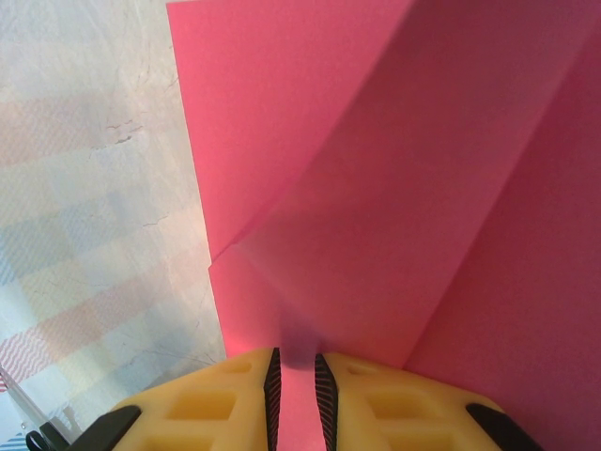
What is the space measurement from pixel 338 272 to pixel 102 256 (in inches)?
4.61

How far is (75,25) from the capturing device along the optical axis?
0.104 meters

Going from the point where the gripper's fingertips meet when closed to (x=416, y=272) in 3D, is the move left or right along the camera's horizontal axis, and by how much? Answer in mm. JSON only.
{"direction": "right", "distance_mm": 20}

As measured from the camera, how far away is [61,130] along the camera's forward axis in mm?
134

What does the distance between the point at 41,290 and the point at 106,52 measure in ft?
0.650

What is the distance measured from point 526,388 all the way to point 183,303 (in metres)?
0.100

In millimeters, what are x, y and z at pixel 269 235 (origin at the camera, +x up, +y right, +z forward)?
(-2, -6, 87)

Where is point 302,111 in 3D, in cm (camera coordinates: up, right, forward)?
(2.1, 0.1, 6.8)

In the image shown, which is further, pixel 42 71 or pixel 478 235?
pixel 42 71

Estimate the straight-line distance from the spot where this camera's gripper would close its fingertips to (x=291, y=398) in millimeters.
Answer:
20

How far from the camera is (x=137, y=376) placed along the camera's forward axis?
0.600 ft

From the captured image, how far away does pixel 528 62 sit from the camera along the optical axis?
4.6cm

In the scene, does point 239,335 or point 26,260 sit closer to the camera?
point 239,335

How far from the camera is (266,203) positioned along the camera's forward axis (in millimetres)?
83

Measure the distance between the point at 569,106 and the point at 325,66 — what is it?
3.6cm

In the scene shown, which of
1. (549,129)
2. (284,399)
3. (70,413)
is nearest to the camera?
(549,129)

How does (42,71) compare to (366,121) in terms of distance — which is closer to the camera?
(366,121)

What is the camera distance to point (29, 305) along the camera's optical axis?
10.90 inches

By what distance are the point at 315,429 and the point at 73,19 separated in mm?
135

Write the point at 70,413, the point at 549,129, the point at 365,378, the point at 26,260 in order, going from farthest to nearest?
the point at 70,413 > the point at 26,260 > the point at 365,378 > the point at 549,129

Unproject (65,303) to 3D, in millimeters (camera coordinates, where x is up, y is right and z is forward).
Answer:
(-45, -136, 215)

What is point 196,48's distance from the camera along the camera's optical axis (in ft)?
0.257

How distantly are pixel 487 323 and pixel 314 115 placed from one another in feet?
0.154

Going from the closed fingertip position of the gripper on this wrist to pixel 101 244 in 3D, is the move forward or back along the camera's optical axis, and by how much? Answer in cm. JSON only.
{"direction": "forward", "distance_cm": 5.7}

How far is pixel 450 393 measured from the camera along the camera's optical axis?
0.065 meters

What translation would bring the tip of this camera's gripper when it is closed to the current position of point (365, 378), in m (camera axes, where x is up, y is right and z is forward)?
(0.006, 0.012, -0.021)

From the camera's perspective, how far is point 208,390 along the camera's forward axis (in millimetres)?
68
